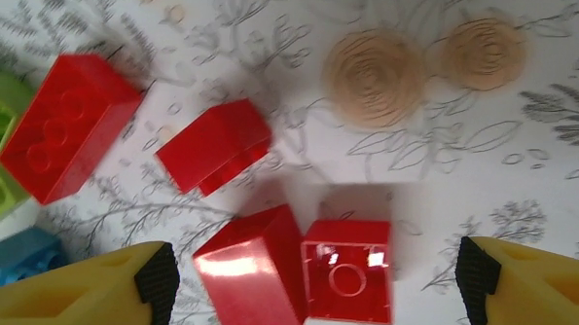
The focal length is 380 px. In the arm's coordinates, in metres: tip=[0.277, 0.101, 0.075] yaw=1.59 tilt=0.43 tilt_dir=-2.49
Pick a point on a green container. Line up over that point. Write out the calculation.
Green container: at (16, 96)
Going straight down, the gripper lands at: (355, 183)
Gap right in the image: about -0.155 m
Gap up in the image: about 0.036 m
Image right, in the arm's axes = (cos(yaw), sin(yaw)) = (cos(1.59), sin(1.59)) = (-0.019, 1.000)
Image up, in the arm's axes = (-sin(yaw), cos(yaw)) = (-1.000, -0.019)
Move = gap right * image right + gap up * image up = -0.155 * (-0.019, 1.000) + 0.036 * (-1.000, -0.019) = (-0.033, -0.156) m
Target = tip + move = (0.277, 0.101) + (-0.033, -0.156) = (0.244, -0.055) m
Length of the move = sqrt((-0.033)^2 + (-0.156)^2) = 0.159 m
Lined up before the move (within 0.02 m)? 0.159 >= 0.02, so no
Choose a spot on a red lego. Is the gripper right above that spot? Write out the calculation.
Red lego: at (83, 104)
Going straight down, the gripper lands at: (355, 183)
Gap right in the image: about -0.110 m
Gap up in the image: about 0.033 m
Image right, in the arm's axes = (cos(yaw), sin(yaw)) = (cos(1.59), sin(1.59)) = (-0.019, 1.000)
Image up, in the arm's axes = (-sin(yaw), cos(yaw)) = (-1.000, -0.019)
Move = gap right * image right + gap up * image up = -0.110 * (-0.019, 1.000) + 0.033 * (-1.000, -0.019) = (-0.031, -0.111) m
Target = tip + move = (0.277, 0.101) + (-0.031, -0.111) = (0.246, -0.010) m
Length of the move = sqrt((-0.031)^2 + (-0.111)^2) = 0.115 m
Lined up (within 0.02 m)? 0.115 >= 0.02, so no
